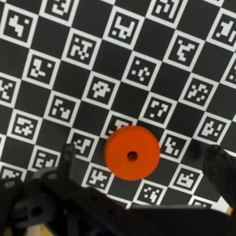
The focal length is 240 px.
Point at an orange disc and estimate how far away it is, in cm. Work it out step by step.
Location: (131, 170)
Edge pixels: (103, 153), (160, 153)
Apparent size = 160 - 103 = 57 px
Actual size ≈ 3.7 cm
Depth = focal length * actual size / apparent size = 240 * 3.7 / 57 = 15.6 cm
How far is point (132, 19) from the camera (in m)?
0.143
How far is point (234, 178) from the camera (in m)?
0.126
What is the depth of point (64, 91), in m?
0.155
